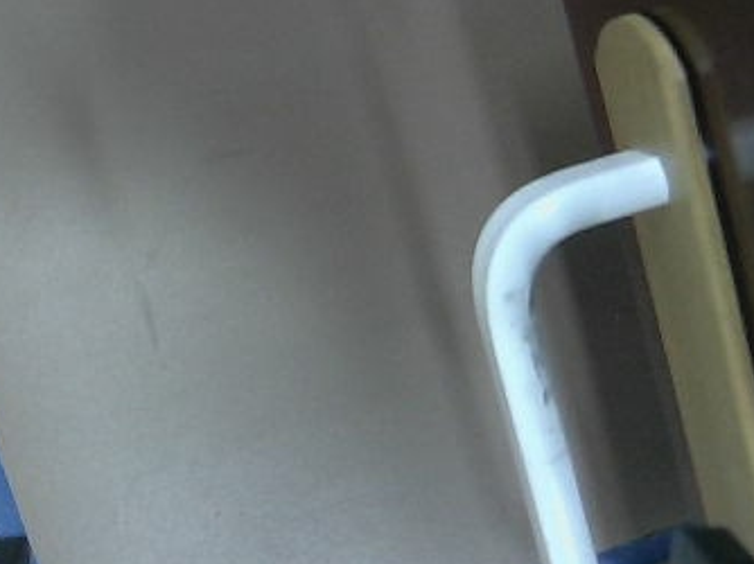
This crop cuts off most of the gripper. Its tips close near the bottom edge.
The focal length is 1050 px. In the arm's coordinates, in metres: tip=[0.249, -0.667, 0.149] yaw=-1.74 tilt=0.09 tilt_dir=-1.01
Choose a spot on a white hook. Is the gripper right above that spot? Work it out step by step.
White hook: at (621, 186)
Where the gripper would land: (277, 347)
Error right in the image ≈ 0.046 m
Error up in the image ≈ 0.056 m
Image right, in the arm's axes = (cos(yaw), sin(yaw)) = (cos(-1.74), sin(-1.74)) = (-0.168, -0.986)
Image up, in the arm's axes = (-sin(yaw), cos(yaw)) = (0.986, -0.168)
Move = error right * image right + error up * image up = 0.046 * (-0.168, -0.986) + 0.056 * (0.986, -0.168) = (0.047, -0.055) m
Target = tip + move = (0.249, -0.667) + (0.047, -0.055) = (0.296, -0.722) m
Distance to move = sqrt(0.047^2 + (-0.055)^2) = 0.072 m
Lined up (within 0.02 m)? 0.072 >= 0.02, so no
